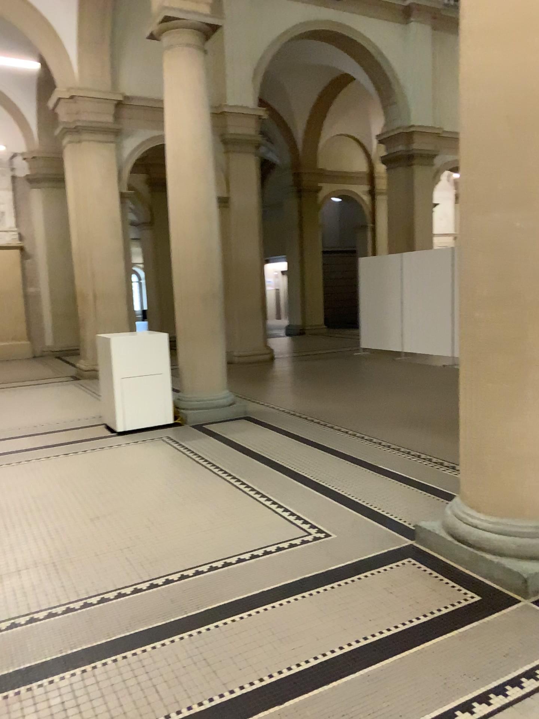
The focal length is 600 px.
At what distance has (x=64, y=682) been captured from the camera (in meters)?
2.24

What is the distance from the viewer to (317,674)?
7.25ft

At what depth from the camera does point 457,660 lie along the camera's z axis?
2.25 meters

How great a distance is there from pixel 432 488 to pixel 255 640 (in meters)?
1.98

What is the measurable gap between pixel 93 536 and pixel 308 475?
5.36 feet

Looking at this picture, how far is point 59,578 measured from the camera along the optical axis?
10.0 ft

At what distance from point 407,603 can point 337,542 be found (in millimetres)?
712

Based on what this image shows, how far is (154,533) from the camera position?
356 centimetres

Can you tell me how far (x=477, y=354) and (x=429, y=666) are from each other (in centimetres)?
138

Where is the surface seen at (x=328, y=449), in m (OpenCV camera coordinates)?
(0.48, 0.77, 4.99)

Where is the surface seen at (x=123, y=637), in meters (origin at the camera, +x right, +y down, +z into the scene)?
(-0.62, 1.17, 2.51)

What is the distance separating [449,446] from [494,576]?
196cm

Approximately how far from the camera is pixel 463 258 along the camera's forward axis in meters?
2.83

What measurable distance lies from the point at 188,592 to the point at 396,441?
101 inches

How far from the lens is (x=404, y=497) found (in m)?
3.92

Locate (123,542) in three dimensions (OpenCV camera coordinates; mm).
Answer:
(-847, 1063, 3453)

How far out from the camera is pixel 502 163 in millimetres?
2693

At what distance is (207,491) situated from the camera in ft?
13.9
